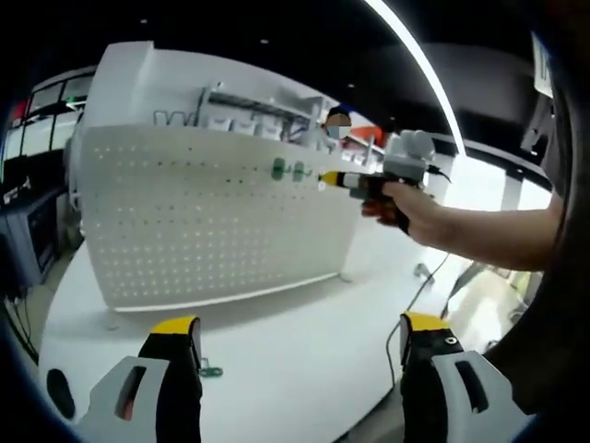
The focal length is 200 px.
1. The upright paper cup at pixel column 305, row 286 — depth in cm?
Upright paper cup not visible
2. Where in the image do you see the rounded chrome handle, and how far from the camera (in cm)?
Not in the image
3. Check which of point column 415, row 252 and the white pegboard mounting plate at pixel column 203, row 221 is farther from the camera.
point column 415, row 252
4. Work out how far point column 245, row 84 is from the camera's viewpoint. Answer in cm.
226.3
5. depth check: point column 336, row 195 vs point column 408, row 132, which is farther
point column 336, row 195
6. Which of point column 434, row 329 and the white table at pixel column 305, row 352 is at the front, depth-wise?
point column 434, row 329
